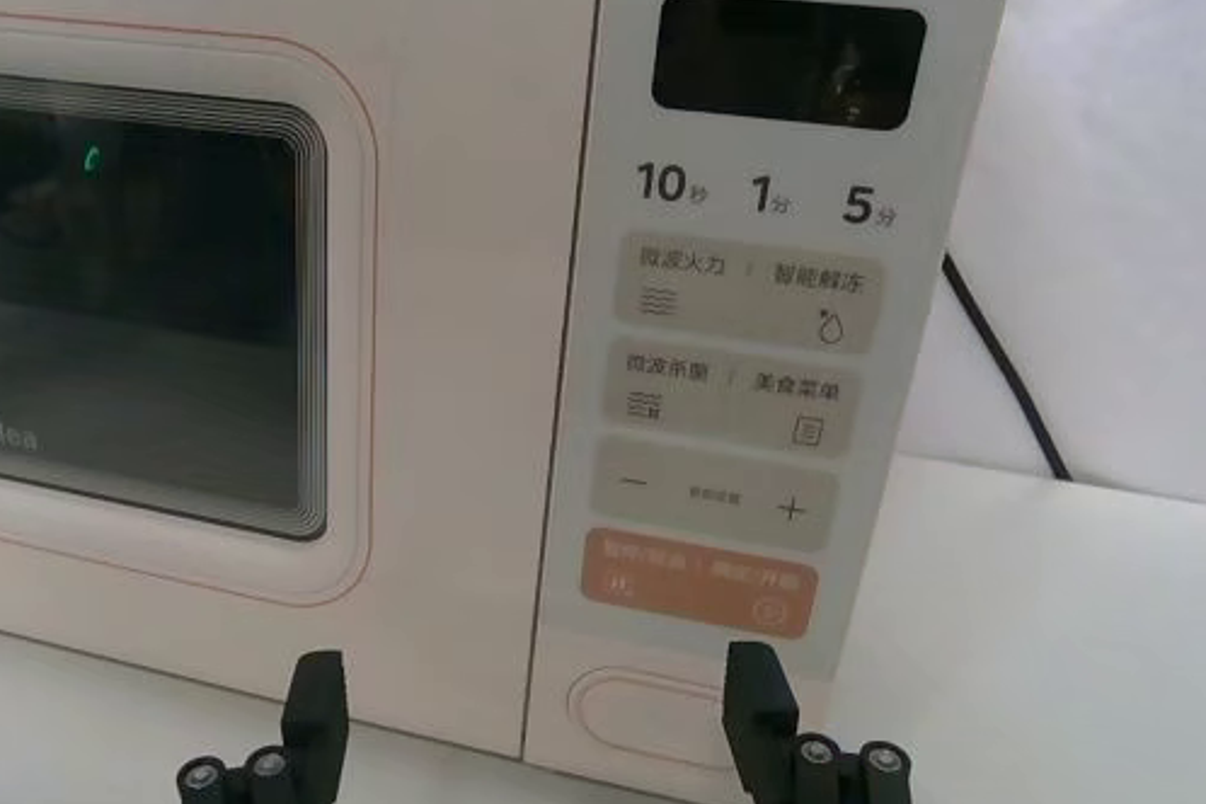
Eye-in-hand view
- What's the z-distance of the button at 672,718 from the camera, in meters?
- 0.254m
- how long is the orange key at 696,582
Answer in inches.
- 2.2in
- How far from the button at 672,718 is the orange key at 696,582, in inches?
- 1.7in
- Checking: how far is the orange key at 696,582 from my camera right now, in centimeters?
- 23.7cm
